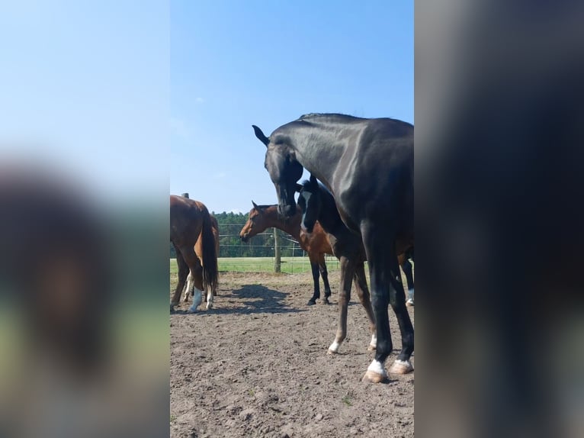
**Question:** Need depth of the dark bay horse seen at x=358, y=201 from the camera.
**Answer:** 3.22 metres

